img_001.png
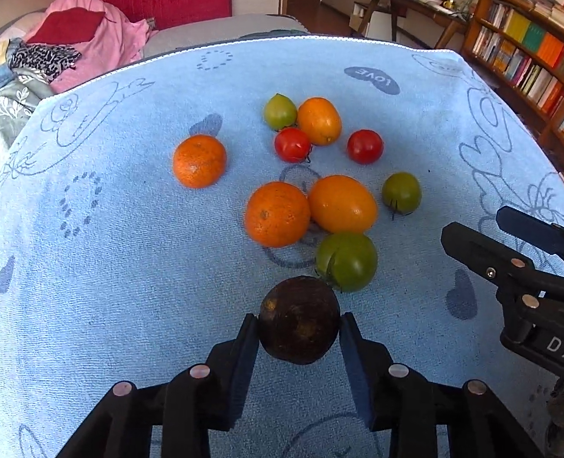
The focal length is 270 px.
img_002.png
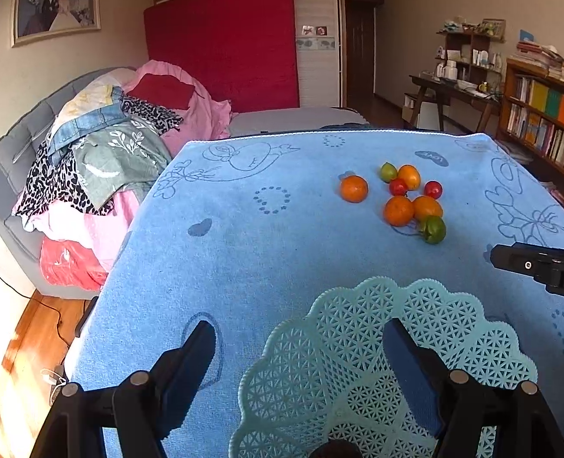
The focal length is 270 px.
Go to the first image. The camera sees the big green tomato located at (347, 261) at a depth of 13.7 centimetres.
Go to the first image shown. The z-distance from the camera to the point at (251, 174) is 19.6 centimetres.
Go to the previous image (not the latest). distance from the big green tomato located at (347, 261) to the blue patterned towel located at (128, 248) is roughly 14.1 centimetres
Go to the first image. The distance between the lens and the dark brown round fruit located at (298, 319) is 10.9 centimetres.
